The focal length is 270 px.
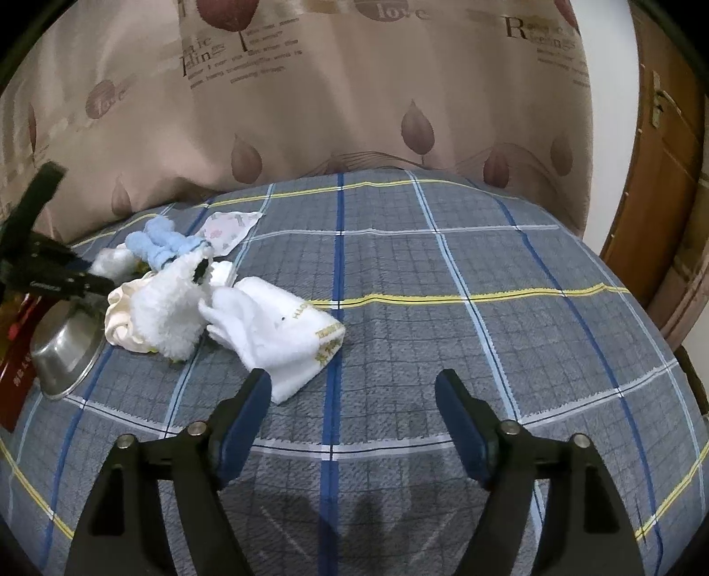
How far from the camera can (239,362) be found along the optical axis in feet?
0.538

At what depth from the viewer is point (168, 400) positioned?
0.141 m

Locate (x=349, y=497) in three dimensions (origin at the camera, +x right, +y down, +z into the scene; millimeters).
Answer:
(-2, 92, 103)

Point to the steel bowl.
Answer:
(66,354)

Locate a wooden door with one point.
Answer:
[665, 200]

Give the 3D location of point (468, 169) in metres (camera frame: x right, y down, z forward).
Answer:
(0.201, -0.228, 0.406)

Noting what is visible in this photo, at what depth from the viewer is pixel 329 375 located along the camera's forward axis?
159 millimetres

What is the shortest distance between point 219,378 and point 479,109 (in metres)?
0.491

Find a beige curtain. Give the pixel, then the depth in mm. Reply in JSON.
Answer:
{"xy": [354, 89], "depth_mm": 296}

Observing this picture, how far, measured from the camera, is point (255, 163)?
36.8 cm

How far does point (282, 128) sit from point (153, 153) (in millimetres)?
237

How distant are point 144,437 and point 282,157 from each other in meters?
0.396

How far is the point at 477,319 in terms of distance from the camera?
18.7cm

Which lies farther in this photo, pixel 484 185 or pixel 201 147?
pixel 484 185

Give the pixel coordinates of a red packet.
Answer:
(16, 367)

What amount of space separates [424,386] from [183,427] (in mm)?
147

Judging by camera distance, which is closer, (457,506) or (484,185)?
(457,506)

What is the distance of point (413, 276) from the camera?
22.7 cm

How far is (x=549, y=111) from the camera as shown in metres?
0.260

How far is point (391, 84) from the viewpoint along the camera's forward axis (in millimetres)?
303

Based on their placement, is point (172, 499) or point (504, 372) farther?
point (504, 372)
